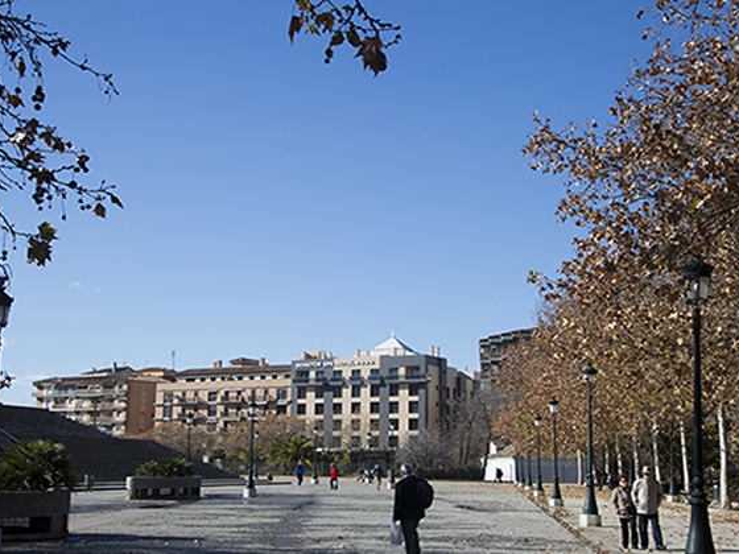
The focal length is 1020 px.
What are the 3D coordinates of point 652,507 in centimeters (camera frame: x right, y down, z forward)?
(543, 442, 1959)

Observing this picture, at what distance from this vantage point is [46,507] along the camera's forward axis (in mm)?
20427

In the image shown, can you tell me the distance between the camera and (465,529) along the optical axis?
24.9 metres

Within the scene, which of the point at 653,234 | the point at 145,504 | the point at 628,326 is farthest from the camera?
the point at 145,504

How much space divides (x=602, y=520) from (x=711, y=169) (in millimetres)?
17562

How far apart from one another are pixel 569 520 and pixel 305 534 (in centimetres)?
1096

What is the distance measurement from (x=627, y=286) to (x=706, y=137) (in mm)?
3041

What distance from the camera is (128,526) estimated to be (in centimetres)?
2442

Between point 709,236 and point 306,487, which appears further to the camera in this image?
point 306,487

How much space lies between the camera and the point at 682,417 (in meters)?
39.4

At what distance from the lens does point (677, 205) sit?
15094 mm

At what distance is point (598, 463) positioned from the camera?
74207mm

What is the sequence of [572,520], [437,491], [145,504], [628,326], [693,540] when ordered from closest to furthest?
[693,540], [628,326], [572,520], [145,504], [437,491]

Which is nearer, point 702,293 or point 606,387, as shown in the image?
point 702,293

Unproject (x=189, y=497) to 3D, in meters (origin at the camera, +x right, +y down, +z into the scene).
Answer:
(-7.20, 8.83, 41.01)

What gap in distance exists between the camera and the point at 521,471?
76261mm

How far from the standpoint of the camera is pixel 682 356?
79.5 ft

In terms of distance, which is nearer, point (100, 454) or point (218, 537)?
point (218, 537)

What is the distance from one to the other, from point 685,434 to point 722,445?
26.1 feet

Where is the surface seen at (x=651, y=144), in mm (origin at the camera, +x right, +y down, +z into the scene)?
(4483, -2110, 16251)

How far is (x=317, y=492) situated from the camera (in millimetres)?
53781

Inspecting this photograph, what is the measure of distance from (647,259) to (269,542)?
9529 mm

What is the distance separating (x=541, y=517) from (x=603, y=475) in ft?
143
